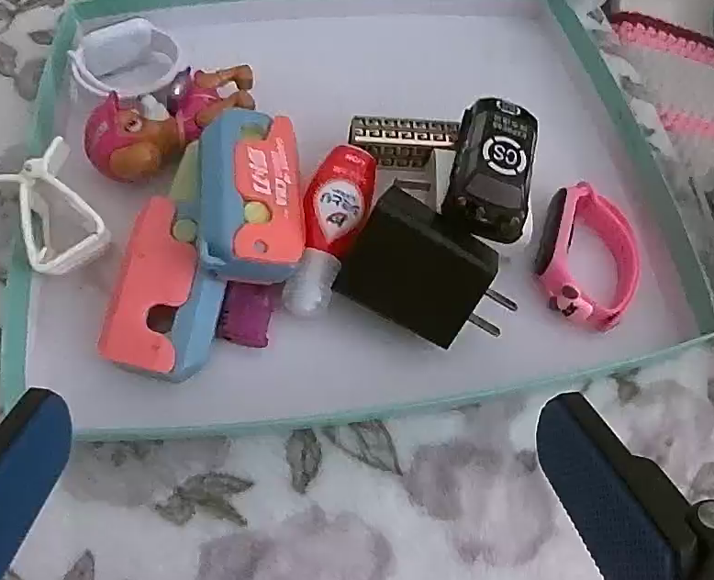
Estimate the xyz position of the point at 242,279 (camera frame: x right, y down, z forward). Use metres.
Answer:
(-0.042, -0.004, 0.204)

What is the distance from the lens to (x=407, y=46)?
0.964 ft

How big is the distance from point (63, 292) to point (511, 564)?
0.214 metres

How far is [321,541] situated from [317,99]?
0.670ft

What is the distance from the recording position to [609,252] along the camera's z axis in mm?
252

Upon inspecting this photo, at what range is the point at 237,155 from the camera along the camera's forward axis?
206mm

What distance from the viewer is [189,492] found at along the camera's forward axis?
0.643 feet

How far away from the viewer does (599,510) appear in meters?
0.085

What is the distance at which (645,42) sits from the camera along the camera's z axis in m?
0.345

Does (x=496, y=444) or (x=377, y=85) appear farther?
(x=377, y=85)

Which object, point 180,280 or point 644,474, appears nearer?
point 644,474

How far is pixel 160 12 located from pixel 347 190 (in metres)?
0.159

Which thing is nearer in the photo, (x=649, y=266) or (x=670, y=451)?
(x=670, y=451)

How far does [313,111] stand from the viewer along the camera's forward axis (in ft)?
0.881

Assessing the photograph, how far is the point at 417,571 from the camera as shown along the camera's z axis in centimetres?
19.3

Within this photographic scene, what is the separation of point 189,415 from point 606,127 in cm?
25.1

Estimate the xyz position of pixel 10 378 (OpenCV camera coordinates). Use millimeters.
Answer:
(-125, 36, 178)

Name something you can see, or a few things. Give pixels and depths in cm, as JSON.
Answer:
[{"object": "white case", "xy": [129, 54], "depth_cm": 25.7}, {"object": "red tube", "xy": [336, 210], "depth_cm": 22.4}, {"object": "black charger", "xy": [423, 270], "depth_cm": 20.1}, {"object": "pink wristband", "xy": [588, 256], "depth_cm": 25.0}, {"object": "teal-rimmed tray", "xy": [45, 120], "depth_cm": 22.9}, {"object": "orange-and-blue toy", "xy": [235, 206], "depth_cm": 19.8}]
